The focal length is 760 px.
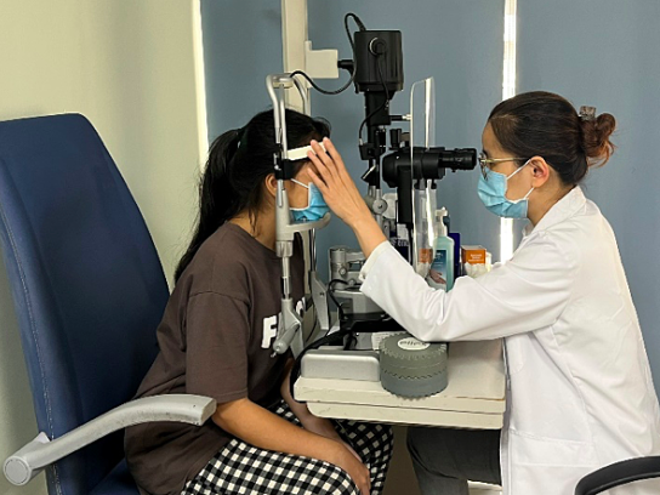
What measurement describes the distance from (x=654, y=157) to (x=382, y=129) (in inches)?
37.1

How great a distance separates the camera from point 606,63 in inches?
81.7

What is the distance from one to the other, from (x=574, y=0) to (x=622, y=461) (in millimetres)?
1331

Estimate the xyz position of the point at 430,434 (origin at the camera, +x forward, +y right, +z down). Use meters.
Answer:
(1.60, 0.21, 0.40)

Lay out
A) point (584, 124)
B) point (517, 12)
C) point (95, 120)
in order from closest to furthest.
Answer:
point (584, 124)
point (95, 120)
point (517, 12)

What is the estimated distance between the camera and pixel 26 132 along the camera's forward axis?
1.36m

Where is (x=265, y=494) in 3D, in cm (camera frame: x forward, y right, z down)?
(131, -11, 42)

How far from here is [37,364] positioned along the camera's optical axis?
4.18 ft

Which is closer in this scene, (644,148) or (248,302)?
(248,302)

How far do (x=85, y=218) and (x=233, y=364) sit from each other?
407mm

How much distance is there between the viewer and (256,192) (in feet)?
4.89

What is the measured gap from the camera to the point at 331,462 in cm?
136

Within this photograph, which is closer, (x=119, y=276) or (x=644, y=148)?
(x=119, y=276)

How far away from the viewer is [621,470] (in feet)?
3.97

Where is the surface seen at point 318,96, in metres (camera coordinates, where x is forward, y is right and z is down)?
(2.25, -0.03, -0.45)

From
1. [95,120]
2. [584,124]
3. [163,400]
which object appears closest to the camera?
[163,400]

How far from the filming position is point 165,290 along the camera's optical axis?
167cm

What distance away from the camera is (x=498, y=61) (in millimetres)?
2130

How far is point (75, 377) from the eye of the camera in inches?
52.2

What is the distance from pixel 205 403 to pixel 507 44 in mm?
1408

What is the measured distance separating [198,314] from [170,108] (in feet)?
3.25

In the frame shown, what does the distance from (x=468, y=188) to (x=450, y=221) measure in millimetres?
110

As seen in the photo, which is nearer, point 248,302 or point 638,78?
point 248,302
